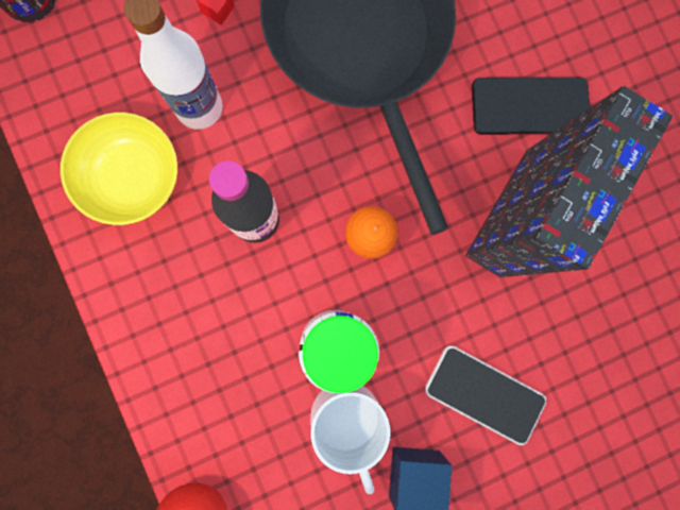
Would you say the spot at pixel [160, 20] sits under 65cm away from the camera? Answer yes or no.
Yes.
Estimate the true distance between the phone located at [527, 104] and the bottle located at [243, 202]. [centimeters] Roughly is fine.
42
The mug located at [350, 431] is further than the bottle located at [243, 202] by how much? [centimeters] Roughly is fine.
18
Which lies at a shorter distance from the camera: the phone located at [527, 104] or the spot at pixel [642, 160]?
spot at pixel [642, 160]
